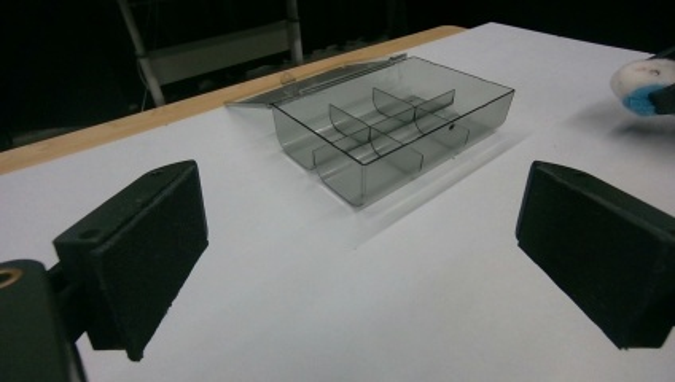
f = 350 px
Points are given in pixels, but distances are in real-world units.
As the crow flies, point (226, 266) to point (190, 32) is 80.5in.
The distance of the plush toy located at (645, 83) from point (285, 136) is about 12.6in.
Looking at point (312, 363) and the plush toy located at (645, 83), the one further back is the plush toy located at (645, 83).
The distance from point (312, 363) to point (45, 148) is 15.8in.
The distance from the camera to point (226, 266) is 8.8in.
The 3D distance between point (174, 70) and point (465, 61) comes to 60.2in.
Along the camera's viewing axis, point (45, 148) is 15.1in out.
Checking point (465, 61) against point (174, 70), the one with less depth is point (465, 61).
